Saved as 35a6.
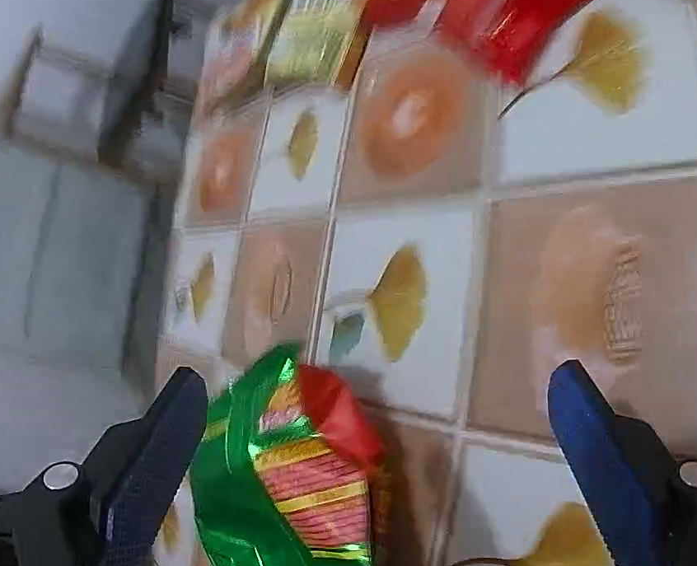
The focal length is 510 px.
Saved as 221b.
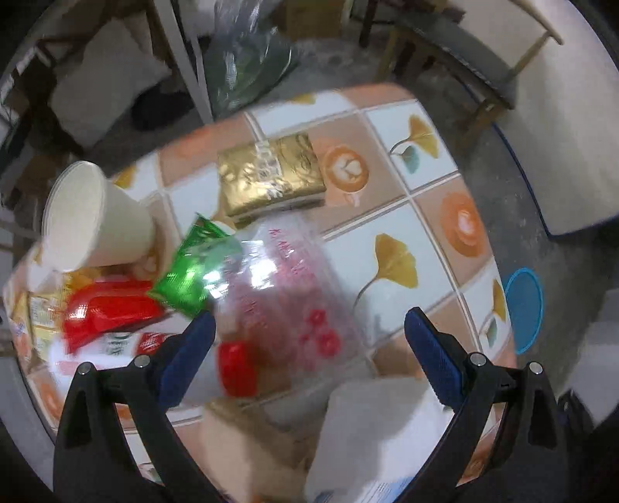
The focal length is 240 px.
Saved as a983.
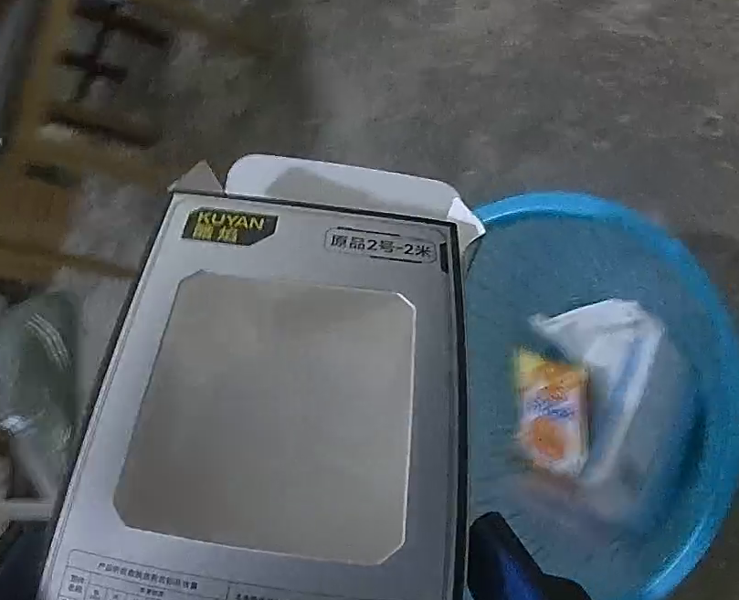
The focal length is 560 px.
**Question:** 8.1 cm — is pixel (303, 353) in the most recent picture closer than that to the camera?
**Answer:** no

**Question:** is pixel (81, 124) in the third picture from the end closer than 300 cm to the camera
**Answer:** yes

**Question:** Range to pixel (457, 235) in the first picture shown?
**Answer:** 22.0 cm

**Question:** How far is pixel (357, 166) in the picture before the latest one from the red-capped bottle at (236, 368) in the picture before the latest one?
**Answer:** 18.6 cm

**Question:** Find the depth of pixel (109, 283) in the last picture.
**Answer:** 115.4 cm

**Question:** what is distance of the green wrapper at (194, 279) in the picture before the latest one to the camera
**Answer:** 15.4 cm

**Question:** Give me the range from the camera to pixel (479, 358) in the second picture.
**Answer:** 6.2 cm

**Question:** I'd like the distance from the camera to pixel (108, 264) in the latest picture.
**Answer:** 96.1 cm

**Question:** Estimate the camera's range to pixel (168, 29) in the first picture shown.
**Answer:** 102.6 cm

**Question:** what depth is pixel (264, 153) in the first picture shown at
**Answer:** 36.3 cm

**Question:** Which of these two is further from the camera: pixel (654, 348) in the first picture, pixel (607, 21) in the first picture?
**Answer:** pixel (607, 21) in the first picture

